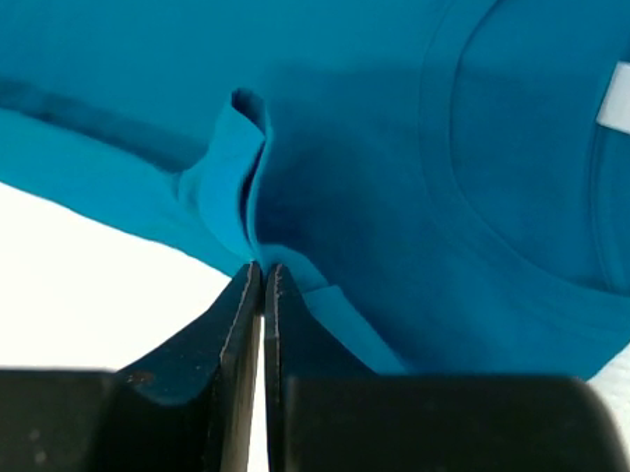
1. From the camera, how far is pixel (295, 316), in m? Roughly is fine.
0.10
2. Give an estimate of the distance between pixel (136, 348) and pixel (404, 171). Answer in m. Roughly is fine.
0.26
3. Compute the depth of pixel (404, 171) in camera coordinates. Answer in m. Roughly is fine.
0.29
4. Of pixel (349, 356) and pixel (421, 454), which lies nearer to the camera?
pixel (421, 454)
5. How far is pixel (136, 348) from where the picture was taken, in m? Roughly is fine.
0.42
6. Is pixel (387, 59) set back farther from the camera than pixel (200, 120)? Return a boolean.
false
